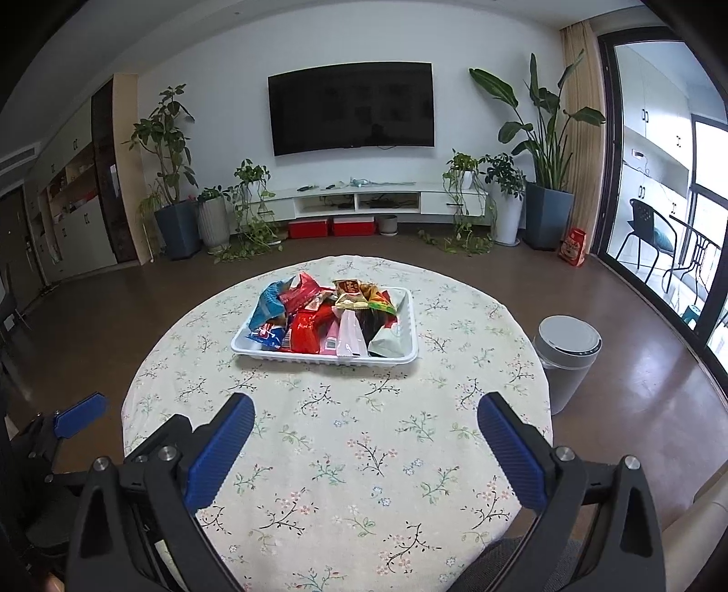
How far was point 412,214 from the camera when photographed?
6.630 feet

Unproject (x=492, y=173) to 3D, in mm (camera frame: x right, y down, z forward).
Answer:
(997, -1118, 1818)

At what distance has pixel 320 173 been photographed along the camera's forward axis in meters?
2.130

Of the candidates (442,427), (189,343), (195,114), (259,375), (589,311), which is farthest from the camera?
(195,114)

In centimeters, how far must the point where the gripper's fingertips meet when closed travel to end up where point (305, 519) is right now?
18.4

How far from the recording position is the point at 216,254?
2.151 metres

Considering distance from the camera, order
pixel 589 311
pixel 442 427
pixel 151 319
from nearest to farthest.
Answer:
pixel 442 427 → pixel 589 311 → pixel 151 319

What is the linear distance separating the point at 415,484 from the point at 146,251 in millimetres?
3311

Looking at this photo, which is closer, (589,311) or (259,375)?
(259,375)

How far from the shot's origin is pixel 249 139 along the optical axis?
1907mm

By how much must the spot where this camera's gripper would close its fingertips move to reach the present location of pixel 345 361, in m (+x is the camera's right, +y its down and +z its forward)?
(-0.027, 0.022, 0.235)

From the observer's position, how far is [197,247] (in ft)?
7.428

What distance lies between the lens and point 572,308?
4.288ft

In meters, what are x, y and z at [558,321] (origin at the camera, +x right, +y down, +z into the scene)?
(0.592, 0.015, 0.708)

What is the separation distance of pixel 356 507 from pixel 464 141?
2449 millimetres

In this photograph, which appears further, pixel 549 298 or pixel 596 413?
pixel 549 298

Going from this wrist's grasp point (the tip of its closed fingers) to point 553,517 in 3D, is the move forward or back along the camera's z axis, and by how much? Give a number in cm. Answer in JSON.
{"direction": "back", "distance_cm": 8.8}

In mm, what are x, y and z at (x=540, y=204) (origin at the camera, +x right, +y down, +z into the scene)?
(1366, -874, 1733)

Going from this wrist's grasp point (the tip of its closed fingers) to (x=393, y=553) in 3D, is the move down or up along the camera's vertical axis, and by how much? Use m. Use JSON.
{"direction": "down", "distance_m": 0.170}

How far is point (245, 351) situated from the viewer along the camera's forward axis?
0.372 m

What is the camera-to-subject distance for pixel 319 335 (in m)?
0.411

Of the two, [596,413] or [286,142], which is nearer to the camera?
[596,413]

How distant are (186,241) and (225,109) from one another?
4.160 ft

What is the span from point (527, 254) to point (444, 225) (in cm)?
76.4

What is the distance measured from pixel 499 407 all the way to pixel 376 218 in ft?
7.429

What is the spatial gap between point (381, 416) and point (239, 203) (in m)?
2.222

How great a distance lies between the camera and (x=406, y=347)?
1.271 ft
